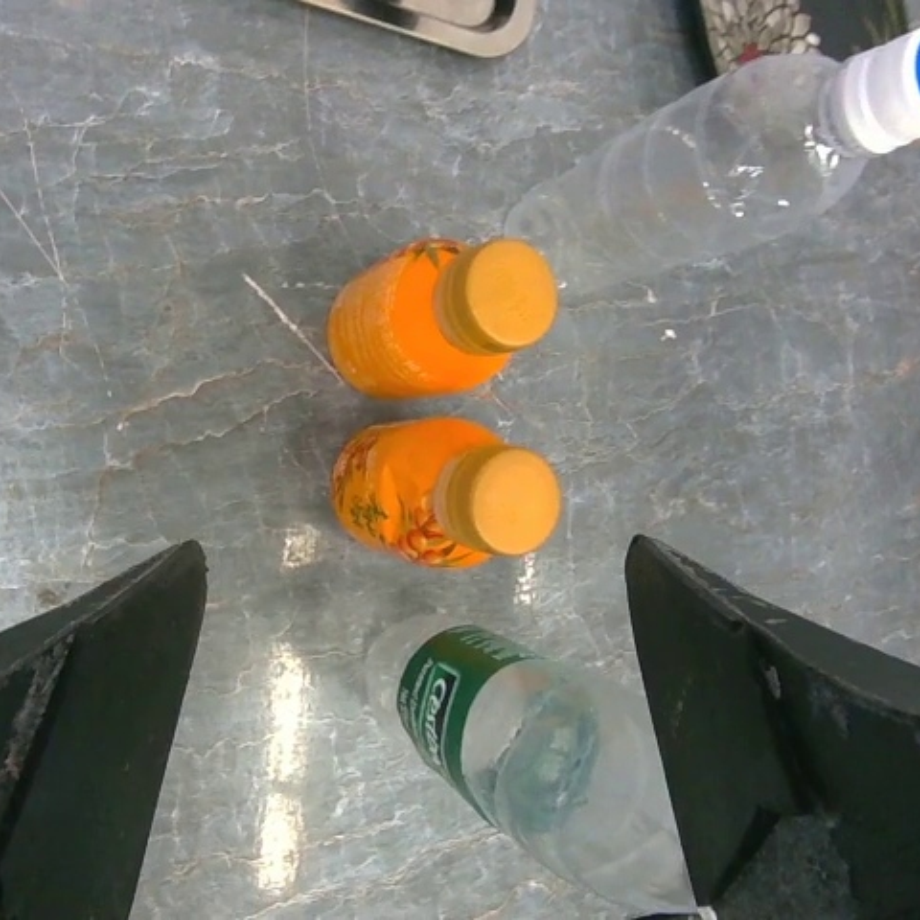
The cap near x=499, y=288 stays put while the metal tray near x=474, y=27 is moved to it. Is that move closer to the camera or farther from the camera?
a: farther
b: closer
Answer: b: closer
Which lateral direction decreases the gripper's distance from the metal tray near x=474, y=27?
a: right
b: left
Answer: a: right
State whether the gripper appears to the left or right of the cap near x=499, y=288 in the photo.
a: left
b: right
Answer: a: left
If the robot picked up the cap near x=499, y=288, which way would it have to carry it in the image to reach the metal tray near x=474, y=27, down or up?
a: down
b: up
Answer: b: up
